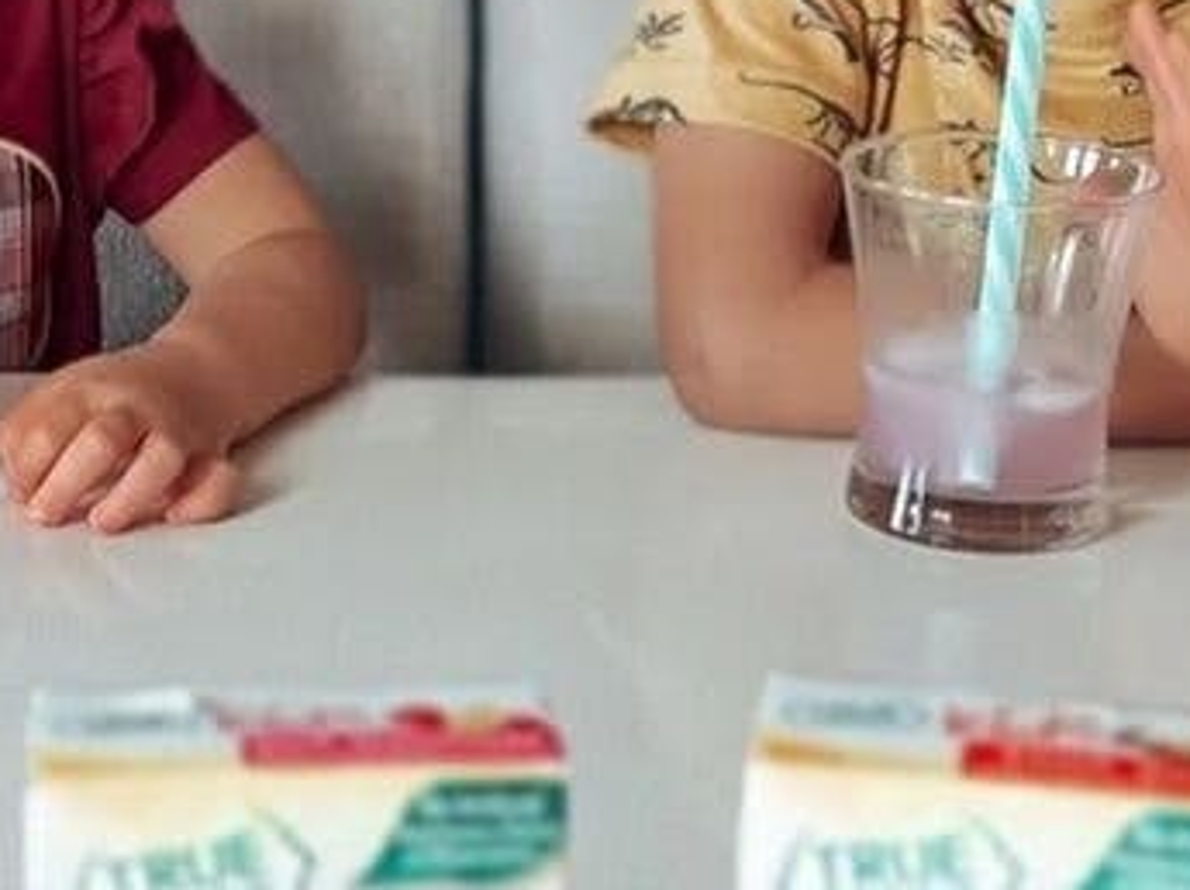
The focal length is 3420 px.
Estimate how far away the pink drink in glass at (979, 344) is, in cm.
109.0
